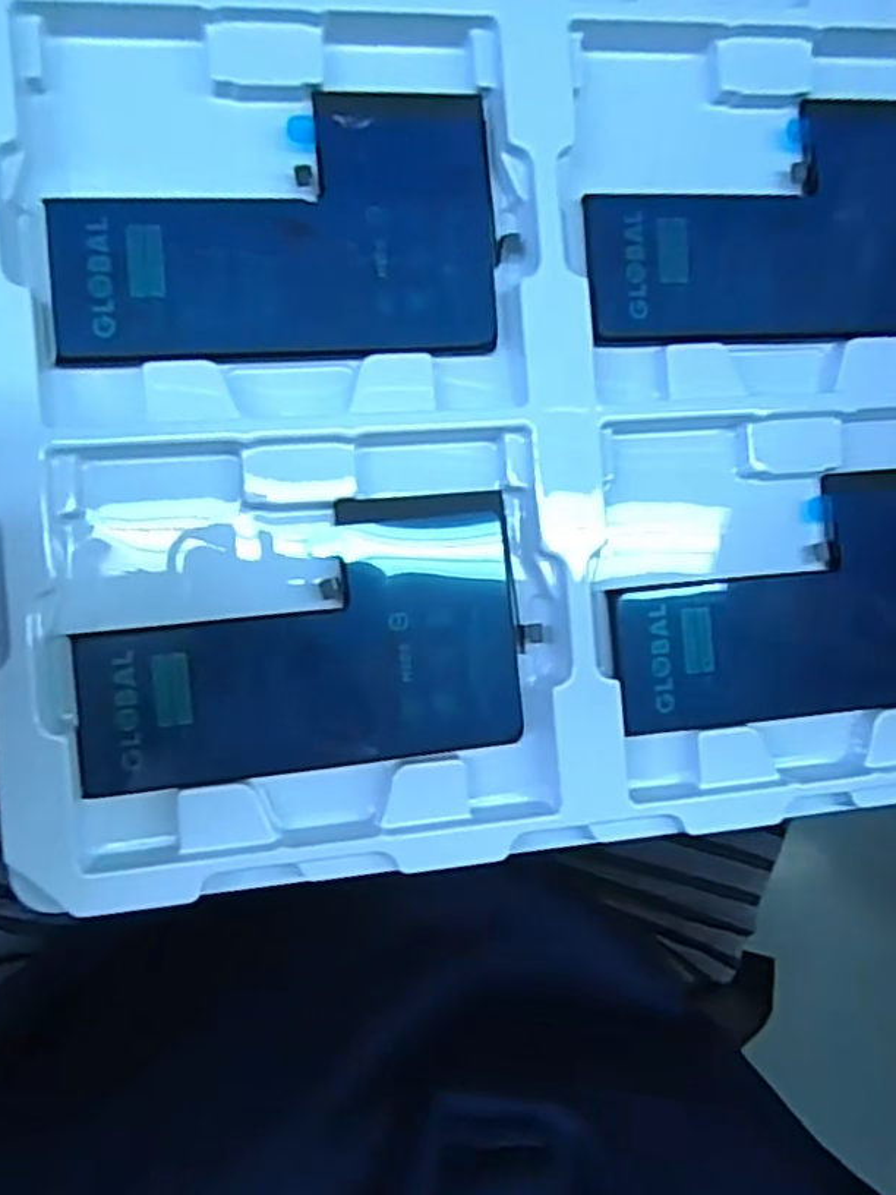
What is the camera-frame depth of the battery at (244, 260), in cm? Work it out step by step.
Edges: (45, 234), (493, 217)
Real size parallel to the image plane ≈ 11.1 cm
Apparent size = √((493 − 45)² + (234 − 217)²) = 448 px
Focal length ≈ 850 px
Distance from the camera = focal length × real size ÷ apparent size = 850 × 11.1 ÷ 448 = 21.1 cm
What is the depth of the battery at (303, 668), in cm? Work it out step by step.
Edges: (72, 671), (514, 612)
Real size parallel to the image plane ≈ 11.0 cm
Apparent size = √((514 − 72)² + (671 − 612)²) = 446 px
Distance from the camera = focal length × real size ÷ apparent size = 850 × 11.0 ÷ 446 = 21.0 cm
